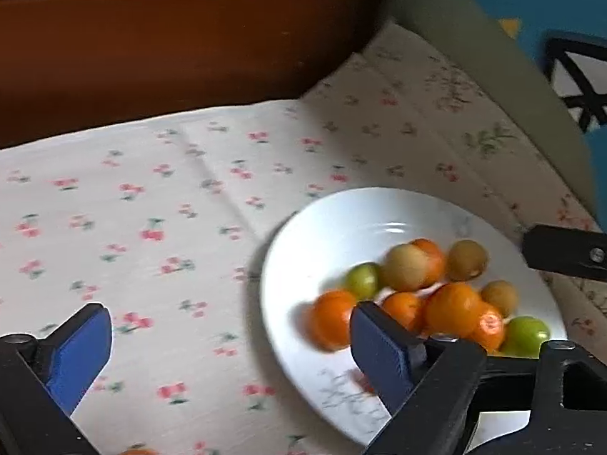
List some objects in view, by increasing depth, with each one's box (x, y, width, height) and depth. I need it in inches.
1. orange fruit: [425, 282, 66, 57]; 10.1 in
2. orange fruit: [306, 290, 51, 61]; 10.5 in
3. green fruit: [501, 316, 50, 42]; 10.6 in
4. orange fruit: [468, 304, 38, 50]; 10.6 in
5. orange fruit: [381, 292, 43, 40]; 10.8 in
6. brown round fruit: [381, 244, 50, 48]; 11.1 in
7. green fruit: [343, 262, 38, 39]; 11.5 in
8. brown round fruit: [481, 280, 38, 38]; 11.6 in
9. orange fruit: [411, 238, 35, 50]; 11.8 in
10. brown round fruit: [446, 239, 42, 42]; 12.4 in
11. white plate: [260, 188, 306, 257]; 12.6 in

